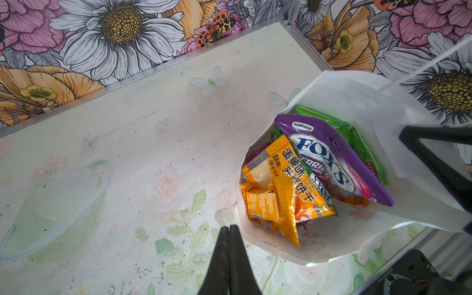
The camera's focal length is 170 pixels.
Q1. If the photo were rotated 180 degrees, which side would the purple pouch near [323, 149] end up on, left or right?
A1. left

Q2. Would a gripper nudging the purple pouch near [323, 149] straight to the image's vertical midline push it left or right?
A2. left

